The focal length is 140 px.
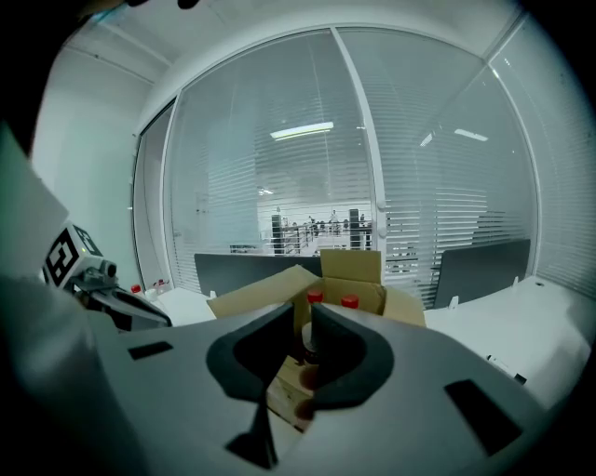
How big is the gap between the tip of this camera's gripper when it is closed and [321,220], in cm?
45.5

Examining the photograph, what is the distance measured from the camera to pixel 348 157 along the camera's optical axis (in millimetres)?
479

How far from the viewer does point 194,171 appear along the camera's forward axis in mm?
675

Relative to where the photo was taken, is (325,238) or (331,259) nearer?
(331,259)

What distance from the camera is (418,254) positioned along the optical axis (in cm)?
42.3

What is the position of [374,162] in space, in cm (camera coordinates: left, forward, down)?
(-26.6, 42.6, -25.2)

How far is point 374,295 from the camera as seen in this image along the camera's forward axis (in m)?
0.321

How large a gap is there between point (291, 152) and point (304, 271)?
47.3 cm

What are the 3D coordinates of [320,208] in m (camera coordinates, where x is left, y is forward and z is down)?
(-0.084, 0.534, -0.097)

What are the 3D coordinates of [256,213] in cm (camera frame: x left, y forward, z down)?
(19.3, 61.8, -9.3)

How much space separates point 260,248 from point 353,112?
0.718 m

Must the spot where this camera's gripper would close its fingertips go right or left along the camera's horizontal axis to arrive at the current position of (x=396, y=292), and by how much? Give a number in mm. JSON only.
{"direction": "right", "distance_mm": 234}

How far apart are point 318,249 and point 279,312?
0.472m

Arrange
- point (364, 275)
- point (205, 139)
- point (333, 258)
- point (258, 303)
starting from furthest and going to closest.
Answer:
point (205, 139)
point (333, 258)
point (364, 275)
point (258, 303)

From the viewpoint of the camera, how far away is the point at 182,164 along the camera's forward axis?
0.692 metres

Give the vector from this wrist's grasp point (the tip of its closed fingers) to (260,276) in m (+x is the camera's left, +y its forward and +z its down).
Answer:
(0.154, 0.451, 0.125)

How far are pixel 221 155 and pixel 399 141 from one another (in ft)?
2.676

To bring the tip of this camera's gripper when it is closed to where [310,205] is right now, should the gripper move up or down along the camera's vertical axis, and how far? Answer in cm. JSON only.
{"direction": "up", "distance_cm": 16.3}

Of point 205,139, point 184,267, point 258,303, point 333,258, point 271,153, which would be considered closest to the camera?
point 258,303

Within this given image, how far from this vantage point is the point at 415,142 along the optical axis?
386mm

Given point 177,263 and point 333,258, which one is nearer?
point 333,258

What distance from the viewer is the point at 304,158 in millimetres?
525

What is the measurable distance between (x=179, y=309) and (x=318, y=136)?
101.6 centimetres

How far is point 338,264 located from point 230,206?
1.866ft

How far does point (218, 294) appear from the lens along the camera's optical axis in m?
0.632

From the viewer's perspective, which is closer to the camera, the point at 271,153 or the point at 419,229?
the point at 419,229

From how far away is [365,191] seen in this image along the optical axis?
48.0 centimetres
